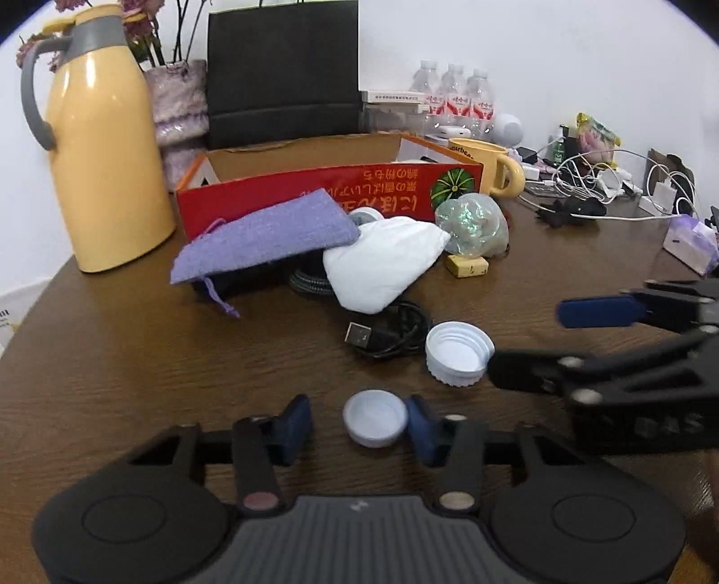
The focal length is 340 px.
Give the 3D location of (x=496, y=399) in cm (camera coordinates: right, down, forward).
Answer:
(7.7, 4.2, 17.3)

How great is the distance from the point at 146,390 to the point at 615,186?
93.5 cm

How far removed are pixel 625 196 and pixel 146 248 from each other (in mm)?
1010

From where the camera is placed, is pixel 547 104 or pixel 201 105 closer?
pixel 201 105

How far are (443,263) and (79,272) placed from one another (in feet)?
1.340

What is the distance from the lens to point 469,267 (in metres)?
0.263

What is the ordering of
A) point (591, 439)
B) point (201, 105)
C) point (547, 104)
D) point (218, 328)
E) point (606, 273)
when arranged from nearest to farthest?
point (591, 439) → point (218, 328) → point (606, 273) → point (201, 105) → point (547, 104)

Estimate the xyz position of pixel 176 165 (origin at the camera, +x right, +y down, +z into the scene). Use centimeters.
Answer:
(-31.3, -27.1, 46.1)

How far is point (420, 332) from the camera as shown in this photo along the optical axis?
0.198 metres

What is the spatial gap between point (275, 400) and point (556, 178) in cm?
72.0

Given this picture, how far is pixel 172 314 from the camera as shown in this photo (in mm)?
229

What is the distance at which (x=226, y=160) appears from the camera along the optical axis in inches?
16.97

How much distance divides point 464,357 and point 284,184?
0.219m

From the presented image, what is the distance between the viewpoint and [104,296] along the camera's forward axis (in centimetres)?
25.1

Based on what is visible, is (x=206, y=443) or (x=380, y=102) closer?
(x=206, y=443)

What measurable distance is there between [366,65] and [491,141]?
31.4 centimetres

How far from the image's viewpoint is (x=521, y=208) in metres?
0.420

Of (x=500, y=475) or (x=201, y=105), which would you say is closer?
(x=500, y=475)

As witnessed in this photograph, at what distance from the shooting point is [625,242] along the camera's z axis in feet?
1.216

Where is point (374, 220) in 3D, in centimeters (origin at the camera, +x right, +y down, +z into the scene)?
(1.2, -9.0, 27.9)

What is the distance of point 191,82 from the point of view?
1.240ft

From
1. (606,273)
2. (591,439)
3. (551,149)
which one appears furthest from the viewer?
(551,149)

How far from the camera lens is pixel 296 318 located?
226 millimetres
